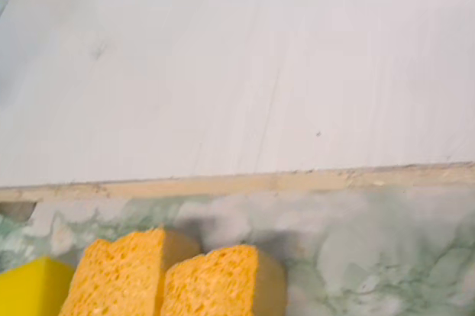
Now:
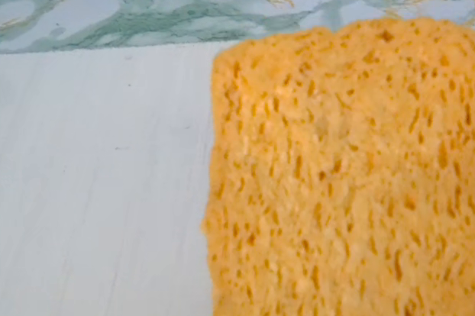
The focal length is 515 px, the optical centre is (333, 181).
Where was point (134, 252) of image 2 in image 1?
out of view
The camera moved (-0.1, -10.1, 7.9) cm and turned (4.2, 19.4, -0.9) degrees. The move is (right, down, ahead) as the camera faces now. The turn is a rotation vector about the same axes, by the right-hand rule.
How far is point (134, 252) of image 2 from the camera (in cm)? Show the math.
In image 1: out of view, so can't triangulate
Estimated depth ≈ 18.0 cm
